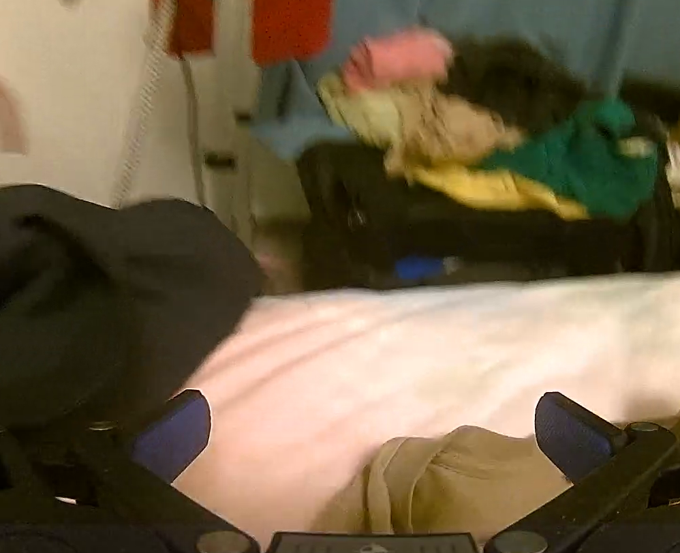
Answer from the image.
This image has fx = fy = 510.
**Question:** How much distance separates the camera from the spot at 542,368? Tell me briefly.
**Answer:** It's about 30.4 cm away.

**Question:** Camera distance of the pale bed sheet at 438,345? Tell me briefly.
**Answer:** 31.0 cm, roughly.

**Question:** What depth does the camera see the spot at 95,110 at? Tell me briefly.
**Answer:** It's 116.5 cm away.

